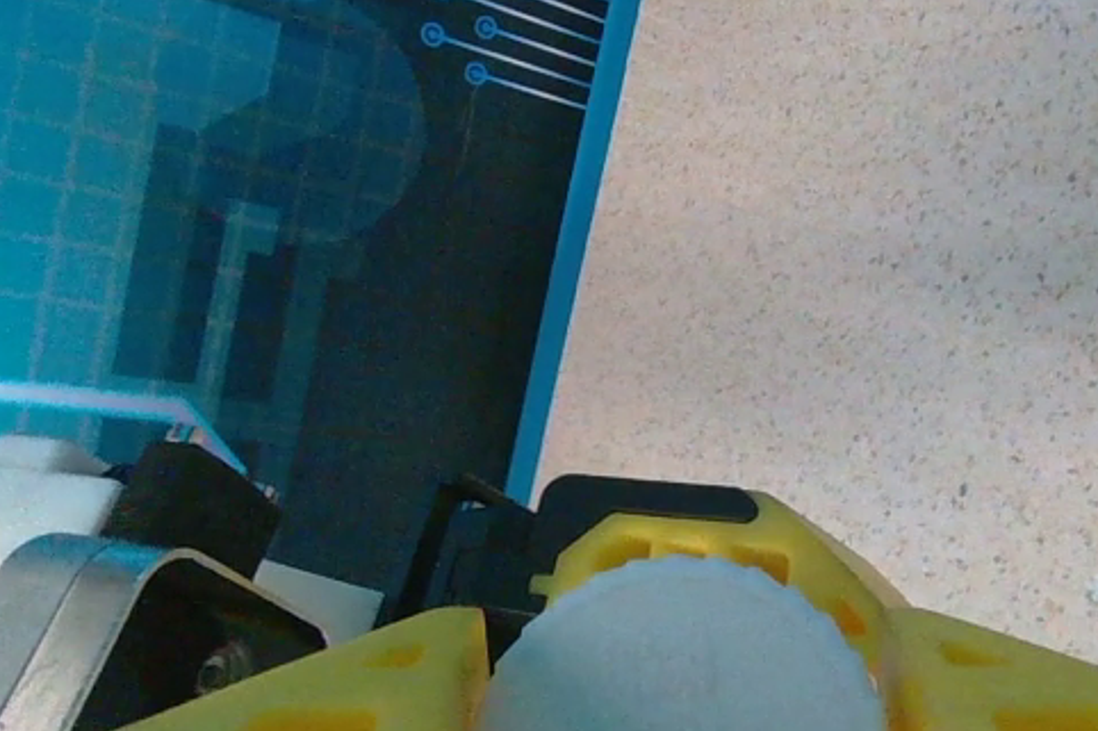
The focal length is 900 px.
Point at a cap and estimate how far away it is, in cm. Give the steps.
Position in the image: (679, 716)
Endpoints: (481, 709), (882, 709)
Span in pixels = 882 − 481 = 401 px
Actual span ≈ 3.7 cm
Depth = focal length × actual span ÷ span in pixels = 900 × 3.7 ÷ 401 = 8.3 cm
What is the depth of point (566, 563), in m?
0.149
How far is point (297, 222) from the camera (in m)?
0.648
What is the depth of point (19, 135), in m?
0.560
